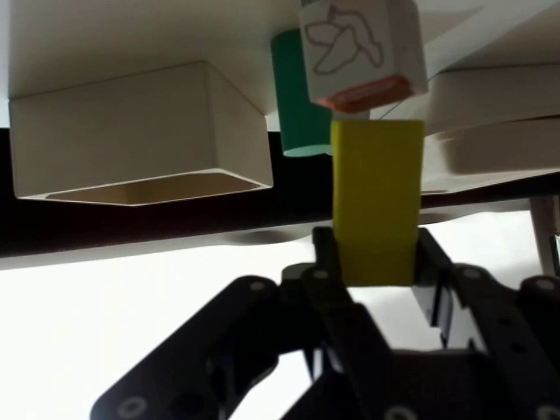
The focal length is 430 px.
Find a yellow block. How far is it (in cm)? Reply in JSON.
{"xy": [377, 146], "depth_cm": 14.1}
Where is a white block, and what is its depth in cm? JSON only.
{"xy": [149, 137], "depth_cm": 24.4}
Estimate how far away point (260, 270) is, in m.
1.231
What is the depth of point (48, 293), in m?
0.942
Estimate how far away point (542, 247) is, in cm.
189.1
